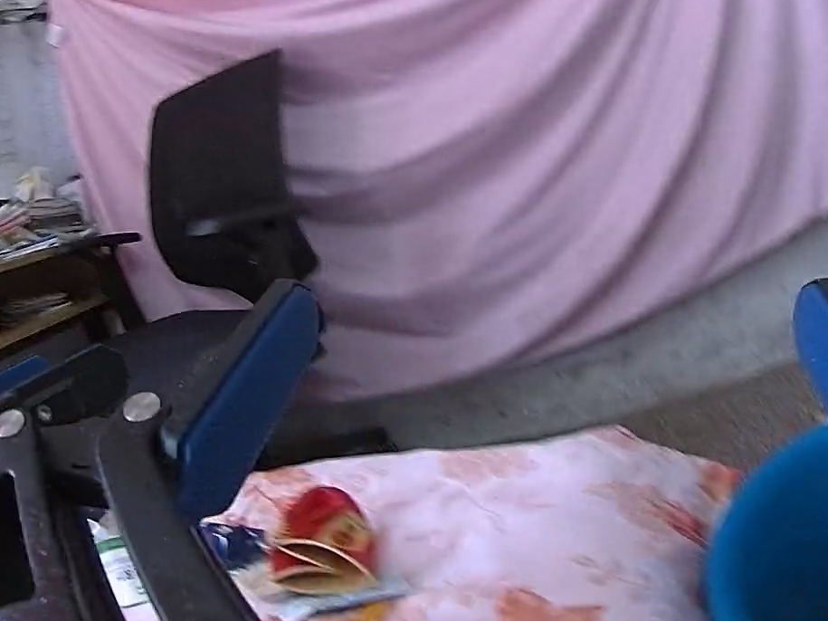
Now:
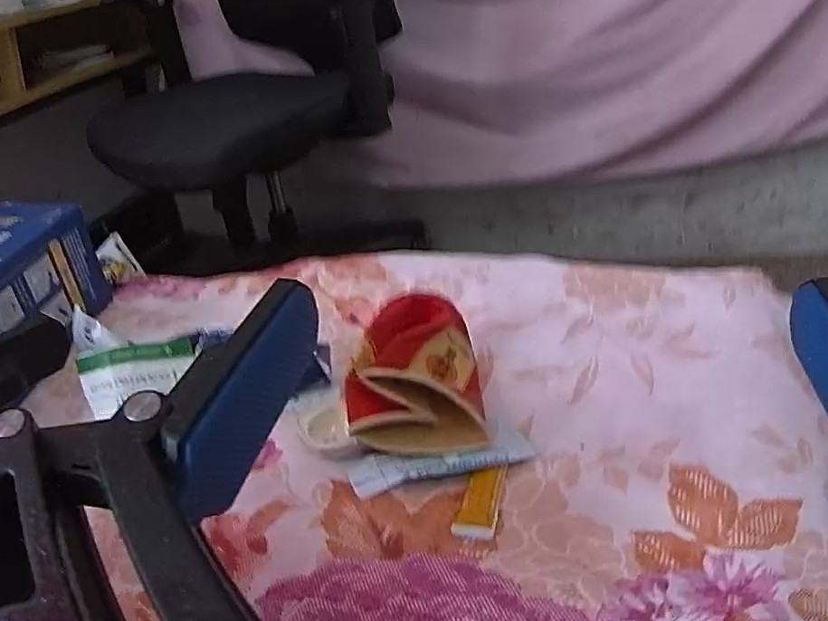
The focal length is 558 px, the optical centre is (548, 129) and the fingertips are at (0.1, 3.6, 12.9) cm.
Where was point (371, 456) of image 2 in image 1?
[294, 598]
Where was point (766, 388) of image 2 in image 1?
[589, 525]
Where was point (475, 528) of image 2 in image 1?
out of view
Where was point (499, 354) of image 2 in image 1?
[393, 525]
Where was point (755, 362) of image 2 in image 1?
[584, 506]
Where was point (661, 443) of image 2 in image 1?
[502, 573]
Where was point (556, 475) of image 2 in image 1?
[422, 602]
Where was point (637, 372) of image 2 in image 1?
[493, 525]
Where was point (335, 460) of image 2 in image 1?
[270, 603]
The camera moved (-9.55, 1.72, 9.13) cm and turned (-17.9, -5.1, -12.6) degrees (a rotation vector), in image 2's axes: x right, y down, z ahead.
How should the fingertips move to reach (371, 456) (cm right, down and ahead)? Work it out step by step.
Match in image 1: (294, 598)
Lens distortion: too large to triangulate
Estimated depth ≈ 19.8 cm
Right of the camera ≈ -7.5 cm
Down from the camera ≈ 13.9 cm
From the fingertips = (right, down, depth) - fingertips = (-7.5, 13.9, 19.8) - (0.1, 3.6, 12.9) = (-7.6, 10.3, 6.9) cm
Is that point where the fingertips would close? no
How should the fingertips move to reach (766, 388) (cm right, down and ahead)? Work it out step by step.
Match in image 1: (589, 525)
Lens distortion: too large to triangulate
Estimated depth ≈ 23.6 cm
Right of the camera ≈ 10.6 cm
Down from the camera ≈ 12.7 cm
From the fingertips = (right, down, depth) - fingertips = (10.6, 12.7, 23.6) - (0.1, 3.6, 12.9) = (10.5, 9.1, 10.7) cm
Is that point where the fingertips would close? no
